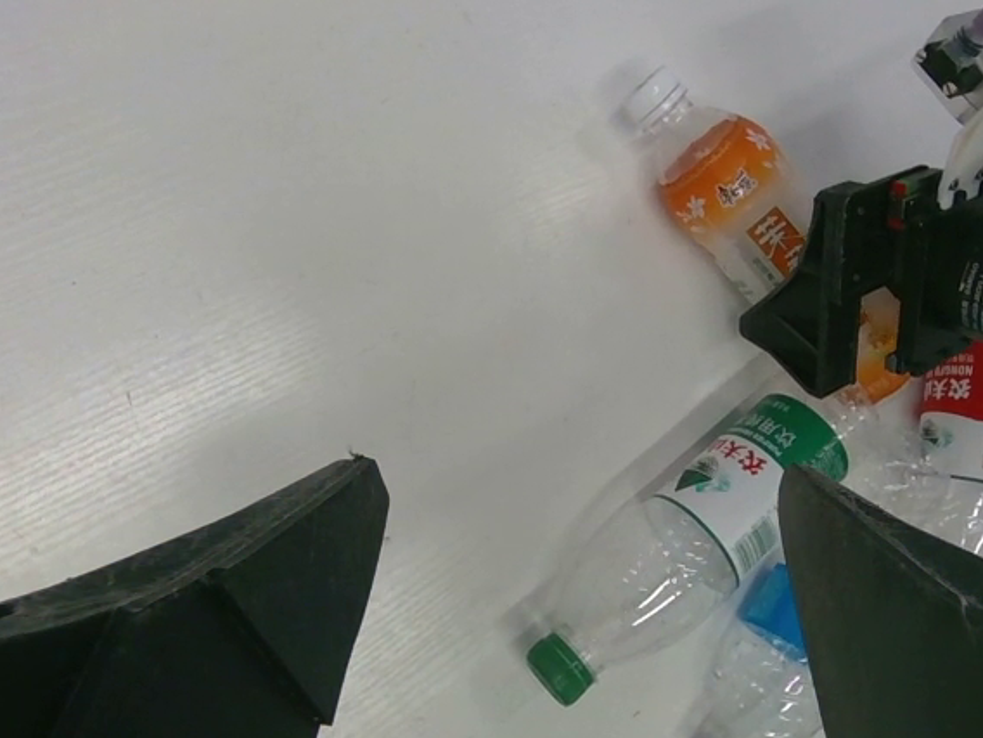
Is 'go left' good advice for getting the gripper to the orange bottle at (736, 201), judging by the camera view? Format: JSON
Answer:
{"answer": "no"}
Printing this photo line by line beginning at the top, would the white cap at (660, 90) start printing earlier than the orange bottle at (736, 201)? Format: JSON
Answer:
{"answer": "yes"}
